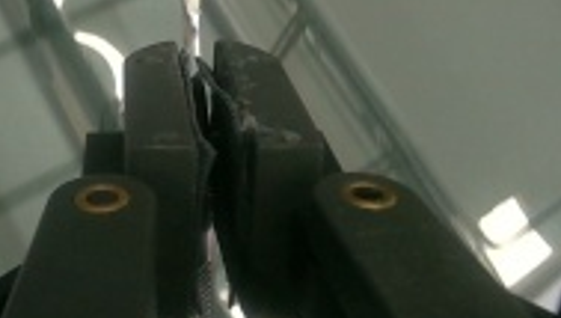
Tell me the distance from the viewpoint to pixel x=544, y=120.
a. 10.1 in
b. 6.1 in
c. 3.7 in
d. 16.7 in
a.
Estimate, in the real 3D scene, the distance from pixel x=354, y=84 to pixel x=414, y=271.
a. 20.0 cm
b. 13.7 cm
b.
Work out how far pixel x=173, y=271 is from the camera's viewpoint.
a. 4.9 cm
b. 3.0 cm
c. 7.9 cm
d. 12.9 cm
c.
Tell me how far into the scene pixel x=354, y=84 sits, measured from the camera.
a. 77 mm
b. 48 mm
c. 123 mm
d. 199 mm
d.
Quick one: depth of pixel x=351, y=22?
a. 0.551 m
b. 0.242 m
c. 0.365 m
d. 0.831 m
b.
